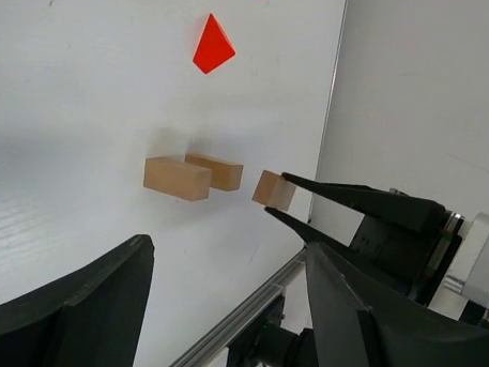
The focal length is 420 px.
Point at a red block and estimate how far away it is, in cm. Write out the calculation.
Pixel: (214, 50)
Edge pixels: (194, 53), (224, 34)
Apparent size = √((224 − 194)² + (53 − 34)²) = 36 px
True size ≈ 3.1 cm
Depth = focal length × true size / apparent size = 420 × 3.1 / 36 = 36.2 cm
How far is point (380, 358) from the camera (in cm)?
6.5
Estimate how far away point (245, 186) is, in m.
0.524
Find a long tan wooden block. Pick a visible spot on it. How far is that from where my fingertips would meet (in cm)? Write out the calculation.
Where the fingertips would meet: pixel (226, 246), depth ≈ 14.9 cm
Long tan wooden block: pixel (171, 177), depth ≈ 33.5 cm
Forward = object depth − fingertip depth = 33.5 − 14.9 = 18.6 cm
Right of the fingertips ≈ -5.1 cm
Down from the fingertips ≈ -3.5 cm
Total distance = √(forward² + right² + down²) = √(18.6² + (-5.1)² + (-3.5)²) = 19.6 cm
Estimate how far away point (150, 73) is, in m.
0.324
